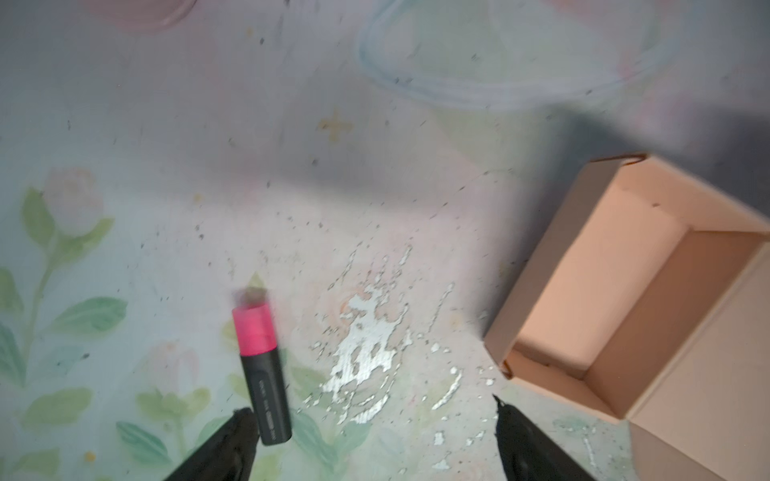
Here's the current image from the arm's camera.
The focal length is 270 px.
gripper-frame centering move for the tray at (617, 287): right by 20 cm and down by 3 cm
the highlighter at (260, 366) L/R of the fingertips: left
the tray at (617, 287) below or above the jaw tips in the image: above
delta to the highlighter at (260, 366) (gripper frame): left by 9 cm, down by 7 cm and forward by 8 cm
